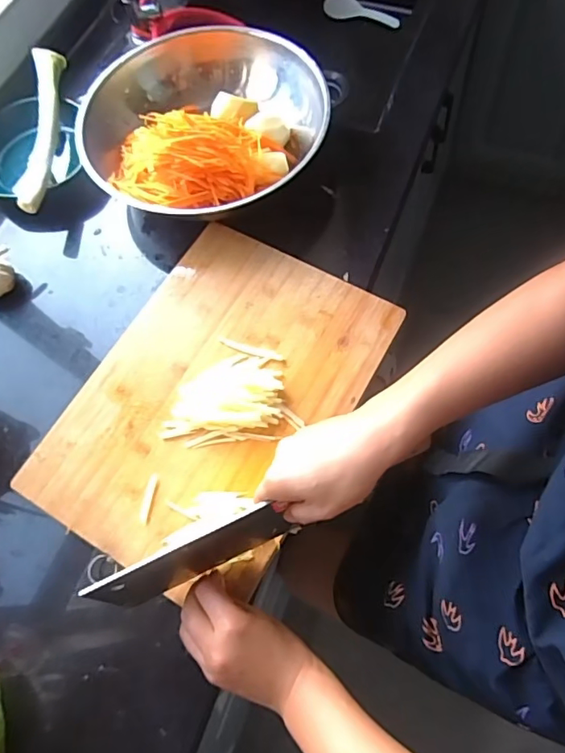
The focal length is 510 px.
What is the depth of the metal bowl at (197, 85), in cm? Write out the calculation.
Opposite edges: (76, 122), (330, 122)
Actual size ≈ 32.6 cm
Apparent size = 330 - 76 = 254 px
Depth = focal length · actual size / apparent size = 510 · 32.6 / 254 = 65.5 cm
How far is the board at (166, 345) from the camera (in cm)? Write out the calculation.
Opposite edges: (317, 268), (99, 552)
Actual size ≈ 38.0 cm
Apparent size = √((317 - 99)² + (552 - 268)²) = 358 px
Depth = focal length · actual size / apparent size = 510 · 38.0 / 358 = 54.1 cm
